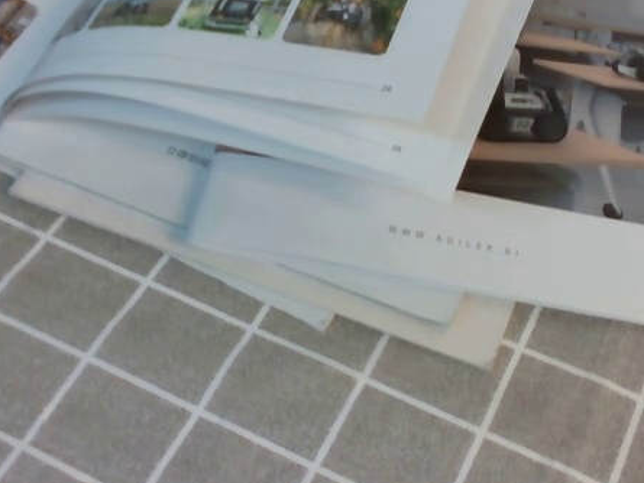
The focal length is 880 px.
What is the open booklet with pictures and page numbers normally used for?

It is normally used for reading and looking at pictures to learn about something, such as products.

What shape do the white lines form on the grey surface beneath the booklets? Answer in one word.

Grid

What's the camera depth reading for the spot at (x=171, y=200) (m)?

0.368

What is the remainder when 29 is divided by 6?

The remainder is 5, because 6 times 4 is 24 and 29 minus 24 is 5.

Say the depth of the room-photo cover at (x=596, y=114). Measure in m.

0.396

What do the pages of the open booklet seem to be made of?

Smooth paper

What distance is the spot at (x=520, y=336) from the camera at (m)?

0.341

